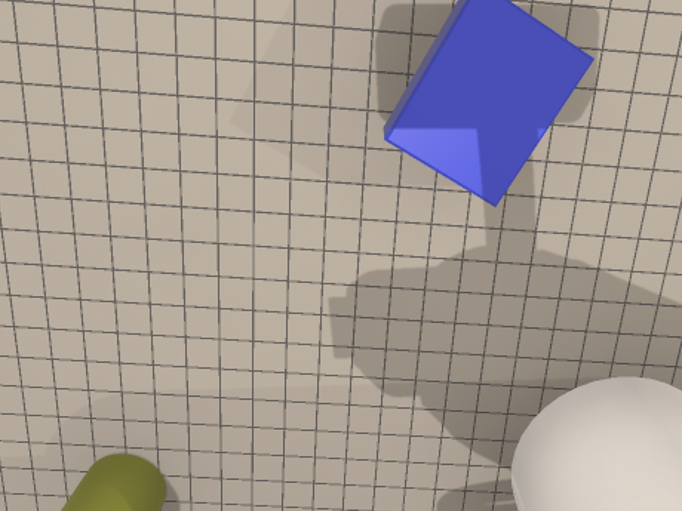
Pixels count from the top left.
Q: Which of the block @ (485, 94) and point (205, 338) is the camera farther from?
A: point (205, 338)
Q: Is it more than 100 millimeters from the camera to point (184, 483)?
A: Yes
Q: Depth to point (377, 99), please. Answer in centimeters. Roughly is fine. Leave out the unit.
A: 21
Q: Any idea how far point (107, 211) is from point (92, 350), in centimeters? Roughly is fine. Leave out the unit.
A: 5
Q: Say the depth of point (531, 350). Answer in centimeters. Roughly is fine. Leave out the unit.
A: 23
